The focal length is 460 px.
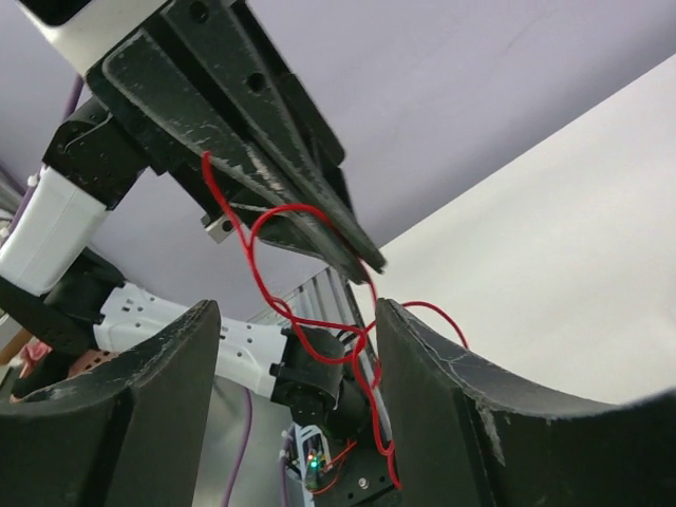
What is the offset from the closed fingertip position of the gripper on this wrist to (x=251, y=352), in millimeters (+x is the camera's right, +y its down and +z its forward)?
(-74, 83, 311)

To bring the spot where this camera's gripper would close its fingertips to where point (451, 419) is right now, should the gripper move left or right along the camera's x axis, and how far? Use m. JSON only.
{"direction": "right", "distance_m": 0.033}

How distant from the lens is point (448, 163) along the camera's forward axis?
757 mm

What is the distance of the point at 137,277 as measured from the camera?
75.7 cm

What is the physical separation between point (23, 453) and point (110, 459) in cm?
1.8

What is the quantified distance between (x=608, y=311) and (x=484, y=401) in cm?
48.4

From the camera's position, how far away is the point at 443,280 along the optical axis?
0.638m

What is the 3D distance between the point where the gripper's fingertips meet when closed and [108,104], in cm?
11.1

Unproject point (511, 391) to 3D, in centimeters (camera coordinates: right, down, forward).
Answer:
(2.8, 2.2, 7.7)

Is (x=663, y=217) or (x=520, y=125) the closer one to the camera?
(x=663, y=217)

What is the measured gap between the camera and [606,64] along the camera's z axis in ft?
2.376

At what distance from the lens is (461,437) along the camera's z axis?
0.072 m

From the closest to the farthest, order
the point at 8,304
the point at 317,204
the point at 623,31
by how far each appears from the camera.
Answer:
the point at 317,204 → the point at 8,304 → the point at 623,31

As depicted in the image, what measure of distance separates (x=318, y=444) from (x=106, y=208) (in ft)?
1.249

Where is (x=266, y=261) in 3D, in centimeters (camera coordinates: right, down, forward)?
(-12.6, 1.4, 79.1)

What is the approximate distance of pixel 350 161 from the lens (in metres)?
0.723

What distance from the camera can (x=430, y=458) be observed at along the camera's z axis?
89 mm

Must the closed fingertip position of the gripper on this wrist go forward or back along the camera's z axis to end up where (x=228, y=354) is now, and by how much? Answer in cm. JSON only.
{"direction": "forward", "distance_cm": 30.9}

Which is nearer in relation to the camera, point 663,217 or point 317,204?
point 317,204

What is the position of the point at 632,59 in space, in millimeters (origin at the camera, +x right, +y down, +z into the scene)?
(443, -294, 726)

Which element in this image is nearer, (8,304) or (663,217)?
(8,304)

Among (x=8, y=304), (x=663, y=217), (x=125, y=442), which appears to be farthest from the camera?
(x=663, y=217)

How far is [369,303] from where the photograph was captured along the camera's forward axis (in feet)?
2.270

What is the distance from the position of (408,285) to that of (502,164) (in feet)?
0.918

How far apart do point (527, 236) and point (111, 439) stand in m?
0.610

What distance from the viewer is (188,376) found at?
0.344ft

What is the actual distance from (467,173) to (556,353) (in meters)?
0.375
